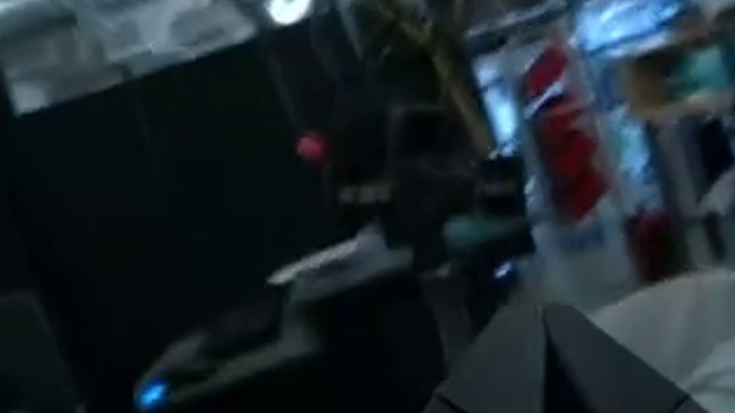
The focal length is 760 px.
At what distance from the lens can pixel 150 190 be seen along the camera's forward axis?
2168 mm

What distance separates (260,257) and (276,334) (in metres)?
0.952

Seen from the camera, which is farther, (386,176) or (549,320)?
(386,176)

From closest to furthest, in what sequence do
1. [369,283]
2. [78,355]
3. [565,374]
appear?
1. [565,374]
2. [78,355]
3. [369,283]

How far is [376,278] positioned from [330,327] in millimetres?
93

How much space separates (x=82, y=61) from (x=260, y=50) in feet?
4.782

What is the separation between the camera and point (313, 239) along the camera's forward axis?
2.082 meters

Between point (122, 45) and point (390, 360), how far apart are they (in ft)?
8.414

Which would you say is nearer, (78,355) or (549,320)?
(549,320)

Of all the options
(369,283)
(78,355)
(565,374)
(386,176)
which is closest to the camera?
(565,374)

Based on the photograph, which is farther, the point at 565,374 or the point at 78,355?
the point at 78,355

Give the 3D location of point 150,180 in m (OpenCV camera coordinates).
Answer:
(-0.589, -0.070, 2.167)

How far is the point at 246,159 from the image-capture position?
211.1 cm

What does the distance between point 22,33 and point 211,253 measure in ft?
5.611

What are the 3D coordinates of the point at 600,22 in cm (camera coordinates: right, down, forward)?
(120.0, -94.5, 376.1)

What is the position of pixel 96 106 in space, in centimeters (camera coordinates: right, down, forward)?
(-73.9, -27.7, 218.7)

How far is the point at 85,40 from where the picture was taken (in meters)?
3.255

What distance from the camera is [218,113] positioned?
2121 mm

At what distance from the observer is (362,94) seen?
709mm

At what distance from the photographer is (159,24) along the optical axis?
324.7cm

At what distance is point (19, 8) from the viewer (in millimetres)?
3200

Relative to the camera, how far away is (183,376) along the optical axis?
1120 mm

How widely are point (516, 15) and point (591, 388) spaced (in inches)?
156.63
